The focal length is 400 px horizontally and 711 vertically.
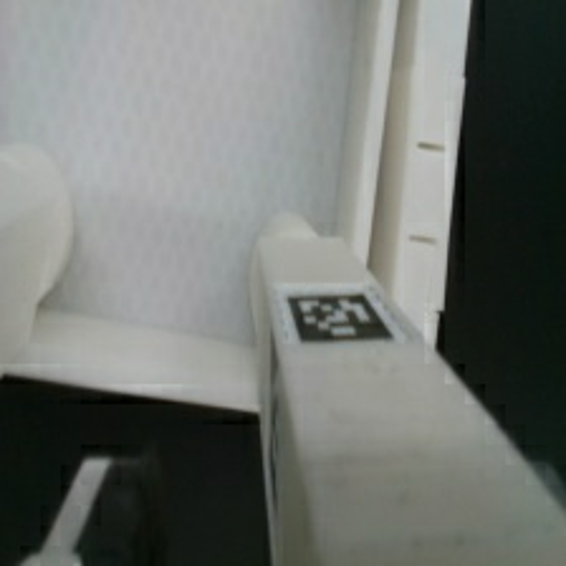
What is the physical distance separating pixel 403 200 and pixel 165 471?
0.122 m

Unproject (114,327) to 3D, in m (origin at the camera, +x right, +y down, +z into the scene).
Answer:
(-0.069, 0.011, 0.159)

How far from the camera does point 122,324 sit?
16.5 centimetres

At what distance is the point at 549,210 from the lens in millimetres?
198

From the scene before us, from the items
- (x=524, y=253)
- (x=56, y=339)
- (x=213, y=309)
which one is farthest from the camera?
(x=524, y=253)

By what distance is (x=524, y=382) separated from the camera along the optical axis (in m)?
0.208

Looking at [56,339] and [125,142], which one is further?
[125,142]

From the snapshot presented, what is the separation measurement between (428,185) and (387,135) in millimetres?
19

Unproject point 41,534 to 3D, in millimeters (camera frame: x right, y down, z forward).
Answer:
(-107, 63, 174)

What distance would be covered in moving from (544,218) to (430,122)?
8.9 centimetres

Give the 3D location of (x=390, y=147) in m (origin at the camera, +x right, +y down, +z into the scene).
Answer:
(0.040, -0.028, 0.154)

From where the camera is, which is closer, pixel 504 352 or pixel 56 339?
pixel 56 339

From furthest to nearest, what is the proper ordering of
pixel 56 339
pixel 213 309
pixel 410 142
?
pixel 213 309
pixel 410 142
pixel 56 339

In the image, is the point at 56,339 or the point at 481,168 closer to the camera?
the point at 56,339

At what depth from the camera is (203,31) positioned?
157mm

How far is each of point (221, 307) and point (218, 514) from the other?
0.191 feet

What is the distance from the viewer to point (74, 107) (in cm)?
15.3

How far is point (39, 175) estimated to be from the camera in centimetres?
12.2

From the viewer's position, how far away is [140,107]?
0.157 metres

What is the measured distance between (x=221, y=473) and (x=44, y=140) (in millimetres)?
106

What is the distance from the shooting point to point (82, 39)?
0.493ft

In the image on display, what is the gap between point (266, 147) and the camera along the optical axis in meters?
0.167

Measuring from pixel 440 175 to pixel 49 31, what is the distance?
150mm
